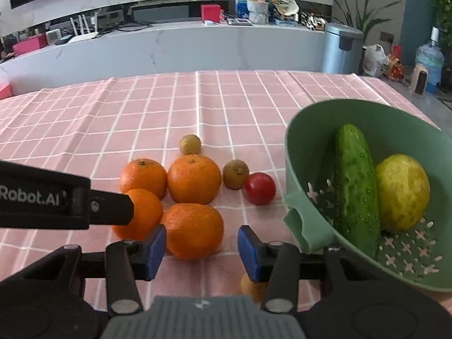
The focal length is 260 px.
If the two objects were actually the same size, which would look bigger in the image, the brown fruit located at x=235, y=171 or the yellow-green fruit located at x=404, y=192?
the yellow-green fruit
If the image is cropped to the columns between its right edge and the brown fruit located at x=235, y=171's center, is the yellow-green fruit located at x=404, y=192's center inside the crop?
yes
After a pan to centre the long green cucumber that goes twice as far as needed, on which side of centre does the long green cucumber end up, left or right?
left
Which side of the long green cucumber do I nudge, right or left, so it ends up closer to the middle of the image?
right
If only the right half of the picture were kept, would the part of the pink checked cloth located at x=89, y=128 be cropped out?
yes
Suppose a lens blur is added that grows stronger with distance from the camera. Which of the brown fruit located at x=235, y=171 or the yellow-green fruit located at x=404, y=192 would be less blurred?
the yellow-green fruit
